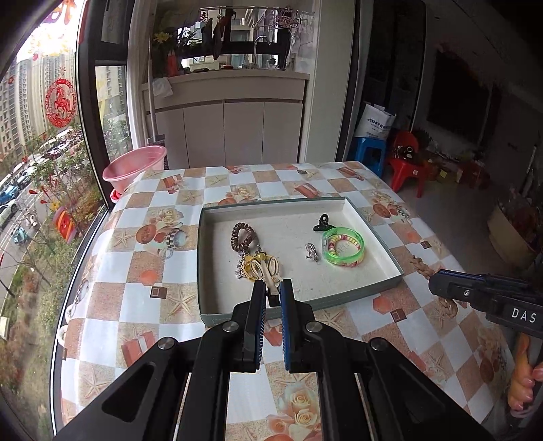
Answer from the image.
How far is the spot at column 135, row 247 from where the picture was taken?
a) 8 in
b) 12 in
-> b) 12 in
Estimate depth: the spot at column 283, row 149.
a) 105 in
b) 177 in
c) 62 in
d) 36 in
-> c) 62 in
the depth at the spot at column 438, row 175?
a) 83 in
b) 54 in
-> a) 83 in
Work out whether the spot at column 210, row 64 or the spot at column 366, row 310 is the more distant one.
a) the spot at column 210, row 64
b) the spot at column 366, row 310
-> a) the spot at column 210, row 64
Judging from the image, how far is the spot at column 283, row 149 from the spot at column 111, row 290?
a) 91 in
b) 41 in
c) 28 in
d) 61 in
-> d) 61 in
